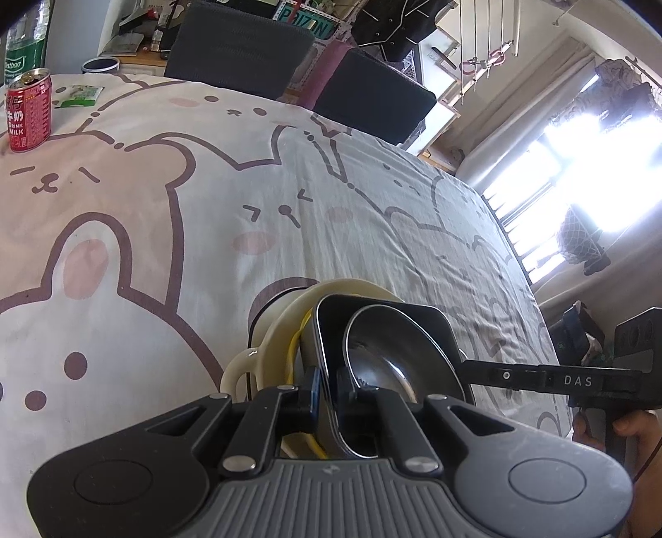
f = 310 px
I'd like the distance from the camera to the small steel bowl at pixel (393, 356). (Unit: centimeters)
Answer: 21.8 centimeters, roughly.
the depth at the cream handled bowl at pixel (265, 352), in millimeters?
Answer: About 185 millimeters.
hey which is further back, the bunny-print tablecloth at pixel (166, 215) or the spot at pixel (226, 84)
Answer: The spot at pixel (226, 84) sits farther back.
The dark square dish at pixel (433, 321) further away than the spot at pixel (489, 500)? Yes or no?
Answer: yes
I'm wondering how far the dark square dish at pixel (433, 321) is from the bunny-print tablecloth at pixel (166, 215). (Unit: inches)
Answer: About 10.5 inches, straight-line.
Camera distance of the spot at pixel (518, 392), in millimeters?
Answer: Approximately 439 millimeters.
